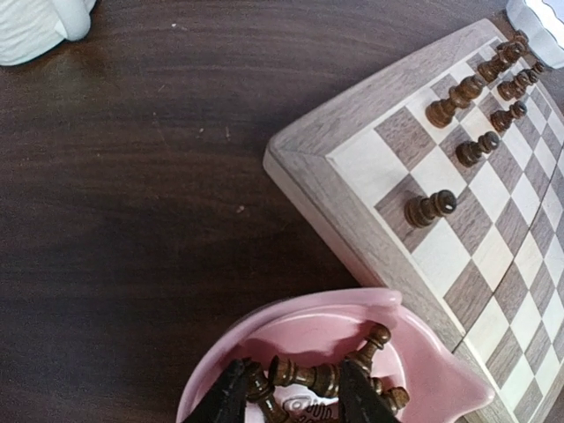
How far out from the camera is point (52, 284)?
0.396 ft

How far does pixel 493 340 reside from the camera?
0.451 feet

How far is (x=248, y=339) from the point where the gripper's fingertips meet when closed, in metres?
0.038

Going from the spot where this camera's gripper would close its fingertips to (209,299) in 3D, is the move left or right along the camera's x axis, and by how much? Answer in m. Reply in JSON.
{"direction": "left", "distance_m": 0.041}

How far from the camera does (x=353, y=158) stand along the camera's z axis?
0.460 feet

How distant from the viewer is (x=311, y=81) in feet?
0.569

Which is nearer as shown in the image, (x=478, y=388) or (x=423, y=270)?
(x=478, y=388)

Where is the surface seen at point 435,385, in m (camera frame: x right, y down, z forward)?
(0.071, 0.080, 0.117)

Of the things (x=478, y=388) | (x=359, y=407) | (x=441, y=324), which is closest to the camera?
(x=359, y=407)

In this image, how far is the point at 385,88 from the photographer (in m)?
0.154

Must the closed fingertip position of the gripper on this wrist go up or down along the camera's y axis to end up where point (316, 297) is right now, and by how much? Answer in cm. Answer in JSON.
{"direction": "up", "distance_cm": 2.5}

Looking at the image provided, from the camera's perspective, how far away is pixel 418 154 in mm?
149

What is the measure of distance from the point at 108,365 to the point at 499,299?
220mm

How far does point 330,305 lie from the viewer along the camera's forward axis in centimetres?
10.4

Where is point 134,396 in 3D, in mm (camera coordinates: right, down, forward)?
(-80, 90, 119)

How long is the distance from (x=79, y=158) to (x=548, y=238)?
12.48 inches

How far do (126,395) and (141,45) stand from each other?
0.687 ft

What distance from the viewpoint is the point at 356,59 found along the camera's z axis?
185 millimetres

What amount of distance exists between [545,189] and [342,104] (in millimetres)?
177

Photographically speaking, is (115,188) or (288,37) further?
(288,37)

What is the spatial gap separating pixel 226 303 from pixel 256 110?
107 millimetres

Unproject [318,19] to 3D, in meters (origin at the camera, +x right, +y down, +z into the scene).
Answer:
(0.021, -0.150, 0.188)

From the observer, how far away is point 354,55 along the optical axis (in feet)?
0.610

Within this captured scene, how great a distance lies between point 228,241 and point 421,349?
0.107 m

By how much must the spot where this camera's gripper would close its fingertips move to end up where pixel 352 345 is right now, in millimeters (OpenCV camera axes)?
(29, 9, 41)

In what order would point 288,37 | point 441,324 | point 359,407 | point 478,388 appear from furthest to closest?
point 288,37, point 441,324, point 478,388, point 359,407
